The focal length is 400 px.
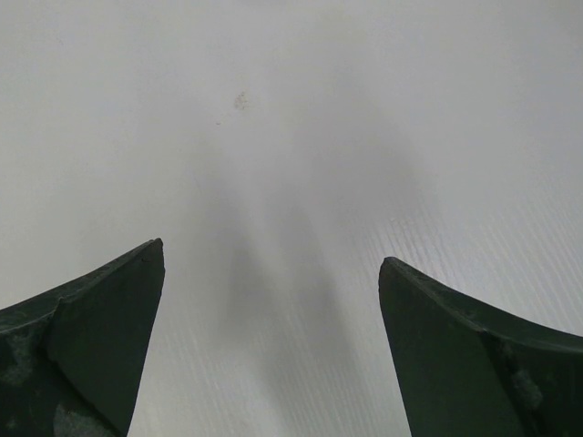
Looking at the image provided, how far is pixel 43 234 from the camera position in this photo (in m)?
0.260

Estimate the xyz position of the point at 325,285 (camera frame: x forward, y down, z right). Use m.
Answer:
(0.240, 0.041, 0.020)

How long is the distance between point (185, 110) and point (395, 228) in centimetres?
16.0

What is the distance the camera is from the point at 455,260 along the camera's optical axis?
0.779 ft

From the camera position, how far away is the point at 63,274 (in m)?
0.254

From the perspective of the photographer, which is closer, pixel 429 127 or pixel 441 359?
pixel 441 359

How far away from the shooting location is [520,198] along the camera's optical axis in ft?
0.790

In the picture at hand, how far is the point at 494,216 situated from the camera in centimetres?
24.0

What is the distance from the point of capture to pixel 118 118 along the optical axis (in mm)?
270

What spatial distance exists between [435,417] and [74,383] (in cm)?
8.6

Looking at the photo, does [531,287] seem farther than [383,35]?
No

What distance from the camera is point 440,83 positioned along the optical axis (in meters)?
0.257

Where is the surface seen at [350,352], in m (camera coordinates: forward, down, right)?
(0.233, 0.079, 0.034)

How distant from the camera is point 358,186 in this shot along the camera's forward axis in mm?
249

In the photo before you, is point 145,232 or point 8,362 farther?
point 145,232

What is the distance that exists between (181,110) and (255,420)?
20.4cm

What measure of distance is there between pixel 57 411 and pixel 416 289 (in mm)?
91

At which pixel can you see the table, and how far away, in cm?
[13,127], 27.6 cm
